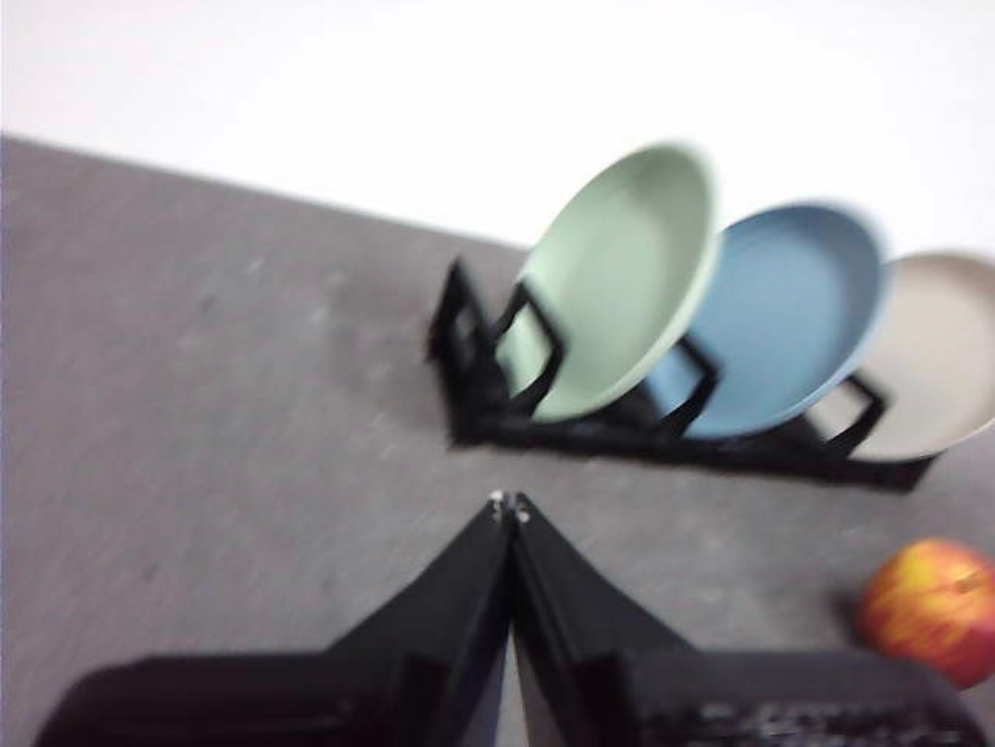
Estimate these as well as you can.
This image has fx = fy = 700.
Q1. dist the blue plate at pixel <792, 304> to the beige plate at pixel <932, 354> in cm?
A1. The distance of the blue plate at pixel <792, 304> from the beige plate at pixel <932, 354> is about 15.4cm.

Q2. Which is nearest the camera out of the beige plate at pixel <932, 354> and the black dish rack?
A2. Of the beige plate at pixel <932, 354> and the black dish rack, the lower depth value goes to the black dish rack.

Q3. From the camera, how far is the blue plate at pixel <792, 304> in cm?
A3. The camera sees the blue plate at pixel <792, 304> at a depth of 52.8cm.

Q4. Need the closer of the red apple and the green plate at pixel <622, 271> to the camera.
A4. The nearer to the camera, of the red apple and the green plate at pixel <622, 271>, is the red apple.

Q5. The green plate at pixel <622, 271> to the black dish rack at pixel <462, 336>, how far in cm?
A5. A straight line from the green plate at pixel <622, 271> to the black dish rack at pixel <462, 336> would be 12.3cm long.

